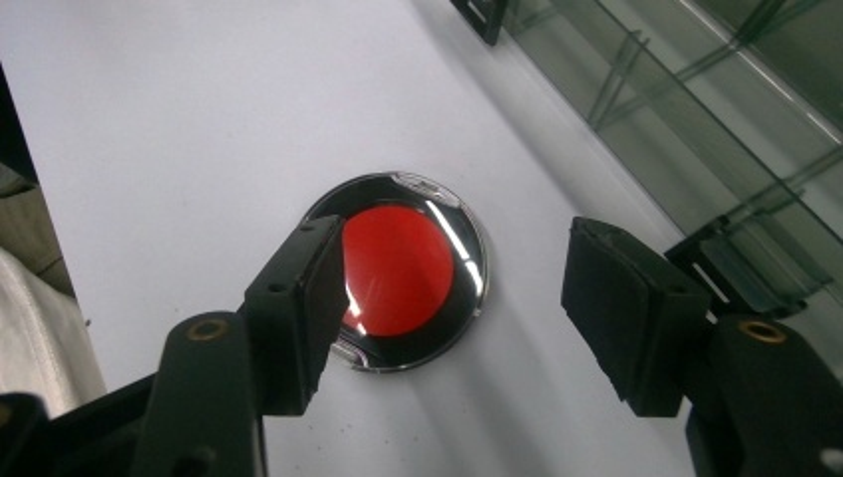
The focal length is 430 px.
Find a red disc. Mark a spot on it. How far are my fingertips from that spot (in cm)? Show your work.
Where the fingertips would meet: at (454, 263), depth ≈ 11.2 cm
Red disc: at (398, 263), depth ≈ 13.0 cm
Forward = object depth - fingertip depth = 13.0 - 11.2 = 1.8 cm
Right of the fingertips ≈ -1.5 cm
Down from the fingertips ≈ 0.1 cm
Total distance = √(forward² + right² + down²) = √(1.8² + (-1.5)² + 0.1²) = 2.3 cm
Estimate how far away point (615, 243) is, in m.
0.085
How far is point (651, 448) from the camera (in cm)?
11.5
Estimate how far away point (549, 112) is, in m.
0.149
